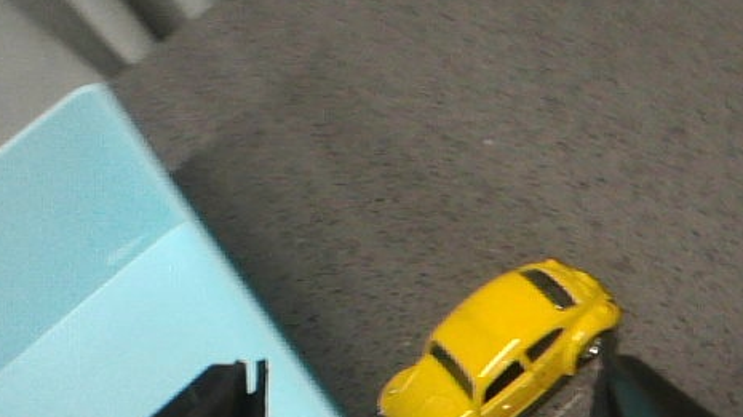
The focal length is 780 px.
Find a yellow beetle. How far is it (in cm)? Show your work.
Position in the image: (542, 318)
Edges: (450, 317), (533, 403)
Size in the image = √((533 - 450)² + (403 - 317)²) = 120 px
Physical size ≈ 4.6 cm
Distance = focal length · physical size / size in the image = 780 · 4.6 / 120 = 29.9 cm
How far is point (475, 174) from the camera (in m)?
0.40
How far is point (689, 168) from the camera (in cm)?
35.2
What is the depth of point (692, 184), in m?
0.35
